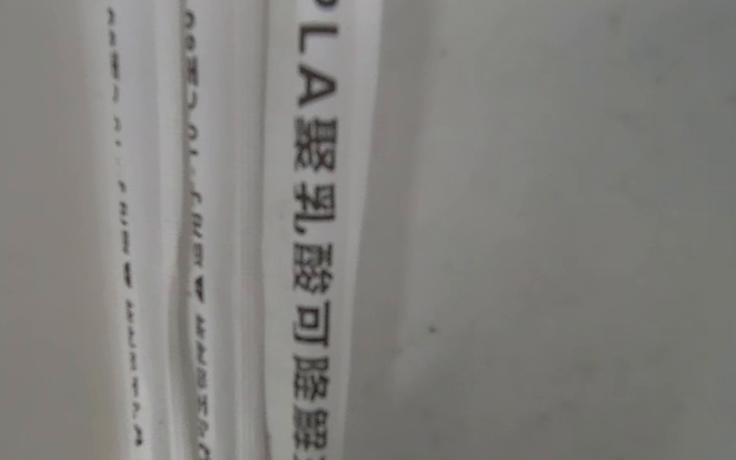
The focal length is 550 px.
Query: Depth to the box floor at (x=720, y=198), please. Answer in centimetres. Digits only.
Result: 7.6
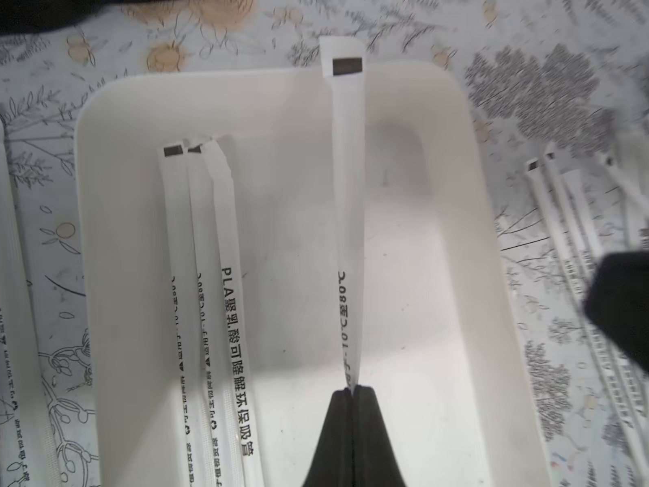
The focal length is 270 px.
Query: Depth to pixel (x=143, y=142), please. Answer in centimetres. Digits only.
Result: 15.2
